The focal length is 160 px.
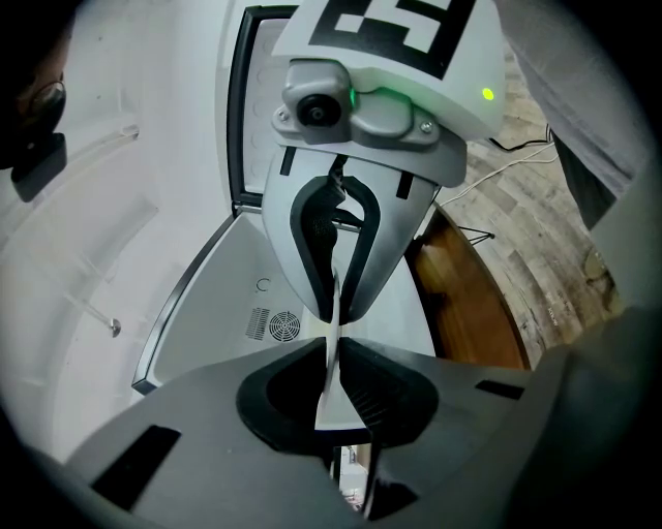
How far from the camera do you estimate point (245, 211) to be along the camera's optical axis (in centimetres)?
36.0

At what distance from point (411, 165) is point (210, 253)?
35.8cm

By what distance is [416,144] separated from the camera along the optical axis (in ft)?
0.208

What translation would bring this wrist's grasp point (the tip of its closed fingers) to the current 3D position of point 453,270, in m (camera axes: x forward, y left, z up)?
(0.173, -0.253, 0.040)

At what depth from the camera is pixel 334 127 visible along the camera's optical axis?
0.068 m

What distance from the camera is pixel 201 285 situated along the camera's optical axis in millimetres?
251

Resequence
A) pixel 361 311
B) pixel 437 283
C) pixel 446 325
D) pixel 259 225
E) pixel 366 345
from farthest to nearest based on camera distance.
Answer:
pixel 259 225, pixel 437 283, pixel 446 325, pixel 361 311, pixel 366 345

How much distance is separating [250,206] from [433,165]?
15.30 inches

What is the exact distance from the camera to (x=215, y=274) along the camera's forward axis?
11.53 inches

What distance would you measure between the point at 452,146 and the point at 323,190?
8.7 centimetres

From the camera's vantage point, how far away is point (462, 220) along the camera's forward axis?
1.039 meters

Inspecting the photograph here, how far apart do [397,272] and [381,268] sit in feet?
0.992

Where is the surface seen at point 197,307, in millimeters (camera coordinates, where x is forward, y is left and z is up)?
(238, 254, -83)

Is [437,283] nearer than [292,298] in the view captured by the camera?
Yes

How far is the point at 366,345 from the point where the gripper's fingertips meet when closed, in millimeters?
41

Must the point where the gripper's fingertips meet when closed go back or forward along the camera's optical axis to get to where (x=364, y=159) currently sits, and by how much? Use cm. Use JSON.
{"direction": "back", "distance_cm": 2.7}

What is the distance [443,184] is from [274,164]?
0.113 m

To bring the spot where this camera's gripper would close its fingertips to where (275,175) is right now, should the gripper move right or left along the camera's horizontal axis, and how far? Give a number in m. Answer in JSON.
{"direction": "left", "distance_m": 0.048}

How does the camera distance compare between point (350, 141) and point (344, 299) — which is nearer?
point (350, 141)

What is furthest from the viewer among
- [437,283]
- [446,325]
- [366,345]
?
[437,283]

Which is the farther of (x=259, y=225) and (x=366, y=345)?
(x=259, y=225)

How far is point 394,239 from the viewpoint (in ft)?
0.307

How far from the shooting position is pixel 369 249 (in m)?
0.098

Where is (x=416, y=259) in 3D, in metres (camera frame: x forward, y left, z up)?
(0.407, -0.239, 0.011)

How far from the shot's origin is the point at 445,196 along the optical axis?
1214 millimetres

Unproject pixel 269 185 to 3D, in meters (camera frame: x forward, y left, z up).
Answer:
(0.103, 0.045, 0.058)

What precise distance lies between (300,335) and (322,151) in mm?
421
